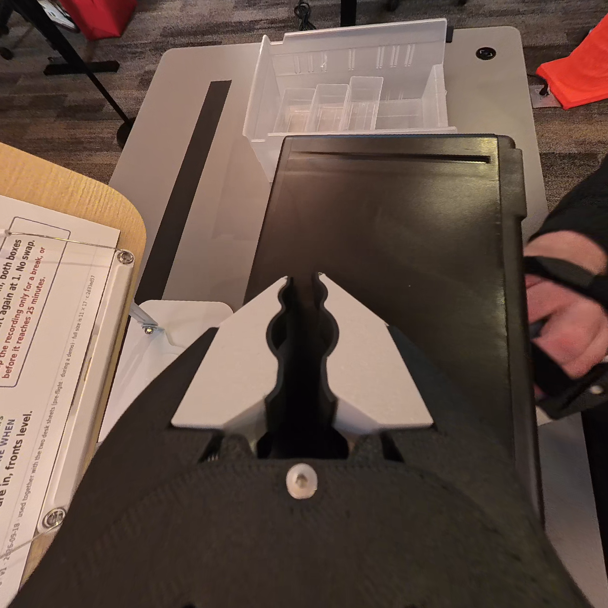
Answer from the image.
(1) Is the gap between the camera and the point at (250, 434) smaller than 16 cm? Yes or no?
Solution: Yes.
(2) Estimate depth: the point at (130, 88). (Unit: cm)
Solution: Roughly 166.1 cm.
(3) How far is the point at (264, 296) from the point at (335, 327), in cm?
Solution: Roughly 3.5 cm.
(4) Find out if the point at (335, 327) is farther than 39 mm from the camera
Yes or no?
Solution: Yes.
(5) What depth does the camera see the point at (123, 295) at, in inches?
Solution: Roughly 8.6 in.
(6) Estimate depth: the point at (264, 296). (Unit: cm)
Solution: Roughly 11.2 cm.
